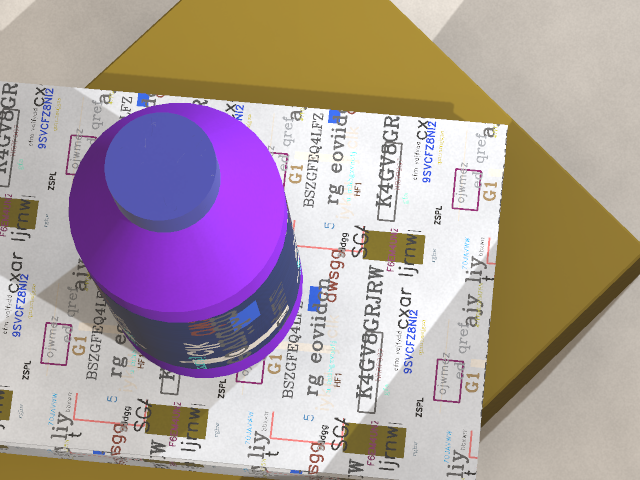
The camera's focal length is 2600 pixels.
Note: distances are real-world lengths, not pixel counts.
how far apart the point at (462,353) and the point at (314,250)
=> 5.8 cm
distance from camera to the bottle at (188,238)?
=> 70.8 cm
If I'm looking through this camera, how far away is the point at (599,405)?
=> 86.3 cm
